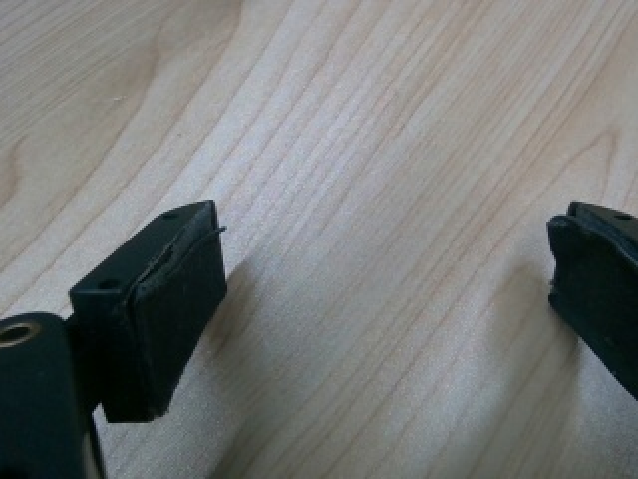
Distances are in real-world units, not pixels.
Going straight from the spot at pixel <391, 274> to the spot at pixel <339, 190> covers 2.6 cm.
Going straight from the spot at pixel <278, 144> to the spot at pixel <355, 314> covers 5.2 cm.
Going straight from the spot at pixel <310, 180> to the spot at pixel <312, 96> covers 2.8 cm.
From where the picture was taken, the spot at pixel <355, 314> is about 9.9 cm away.
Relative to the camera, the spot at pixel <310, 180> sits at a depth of 11.5 cm.
